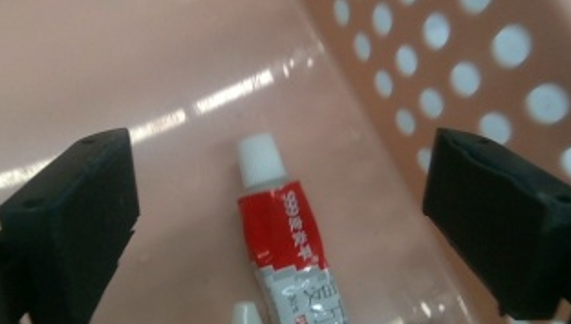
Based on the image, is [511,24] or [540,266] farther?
[511,24]

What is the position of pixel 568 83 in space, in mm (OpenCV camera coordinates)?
(58, -16, 86)

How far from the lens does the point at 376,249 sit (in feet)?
0.48

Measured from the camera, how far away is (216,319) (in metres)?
0.13

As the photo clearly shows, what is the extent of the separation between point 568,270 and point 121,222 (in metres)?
0.09

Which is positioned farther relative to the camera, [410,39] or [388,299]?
[388,299]

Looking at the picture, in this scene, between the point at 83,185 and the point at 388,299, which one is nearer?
the point at 83,185

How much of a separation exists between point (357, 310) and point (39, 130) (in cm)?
12.9

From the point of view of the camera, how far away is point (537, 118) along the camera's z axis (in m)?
0.10

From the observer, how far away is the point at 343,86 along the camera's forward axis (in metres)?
0.16

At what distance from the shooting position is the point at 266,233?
123 mm

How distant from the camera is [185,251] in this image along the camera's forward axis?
0.13 m

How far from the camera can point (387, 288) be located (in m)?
0.14

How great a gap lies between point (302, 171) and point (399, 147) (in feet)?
0.12

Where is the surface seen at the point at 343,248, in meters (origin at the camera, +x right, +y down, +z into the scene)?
(0.021, 0.031, 0.144)

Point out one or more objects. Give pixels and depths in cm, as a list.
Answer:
- basket floor (57,68): 14.1 cm
- red-and-white tube (299,279): 12.2 cm

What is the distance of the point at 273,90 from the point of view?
15.4cm

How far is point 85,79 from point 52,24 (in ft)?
0.08
